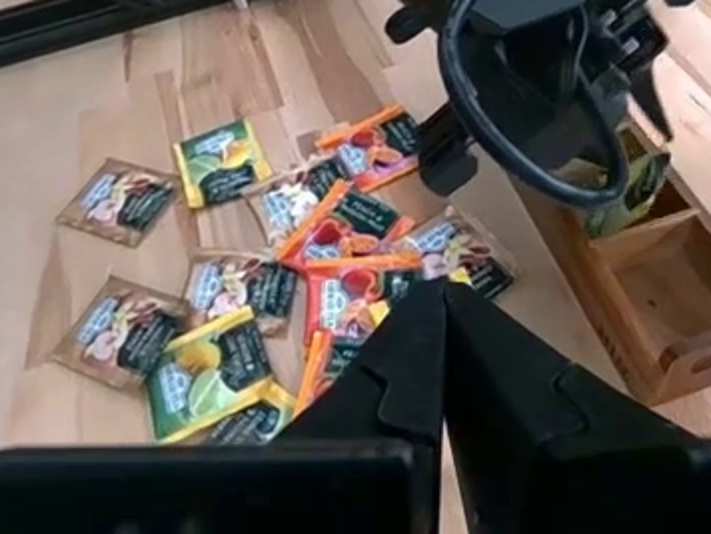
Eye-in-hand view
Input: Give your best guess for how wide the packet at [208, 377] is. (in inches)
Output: roughly 3.0 in
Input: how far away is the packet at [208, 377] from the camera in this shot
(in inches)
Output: It's about 15.3 in away.
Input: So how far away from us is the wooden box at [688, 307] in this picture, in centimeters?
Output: It's roughly 38.0 cm from the lens.
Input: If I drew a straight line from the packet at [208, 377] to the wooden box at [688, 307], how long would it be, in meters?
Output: Roughly 0.289 m in a straight line.
